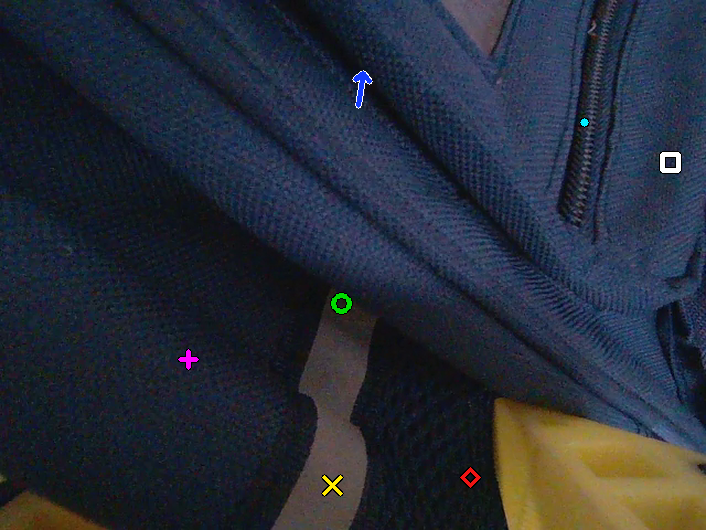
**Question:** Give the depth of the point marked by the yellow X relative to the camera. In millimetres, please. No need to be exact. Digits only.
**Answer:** 70

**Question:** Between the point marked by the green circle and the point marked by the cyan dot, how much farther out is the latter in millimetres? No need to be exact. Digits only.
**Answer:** 37

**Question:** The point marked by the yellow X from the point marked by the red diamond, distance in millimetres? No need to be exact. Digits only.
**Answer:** 24

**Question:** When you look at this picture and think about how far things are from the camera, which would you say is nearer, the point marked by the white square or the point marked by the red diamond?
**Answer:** point marked by the red diamond

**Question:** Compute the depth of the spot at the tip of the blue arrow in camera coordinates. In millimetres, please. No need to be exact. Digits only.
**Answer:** 76

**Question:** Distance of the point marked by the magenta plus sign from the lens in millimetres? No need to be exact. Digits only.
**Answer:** 66

